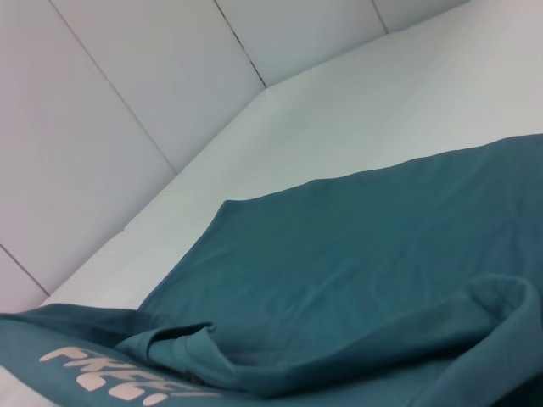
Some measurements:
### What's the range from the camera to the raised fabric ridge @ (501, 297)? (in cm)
34.1 cm, roughly.

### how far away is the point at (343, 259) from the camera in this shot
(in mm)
The depth is 497 mm.

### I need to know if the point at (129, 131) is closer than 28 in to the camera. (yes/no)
no

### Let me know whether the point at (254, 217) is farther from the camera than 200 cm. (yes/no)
no

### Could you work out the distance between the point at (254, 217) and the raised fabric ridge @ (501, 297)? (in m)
Roughly 0.405 m in a straight line.

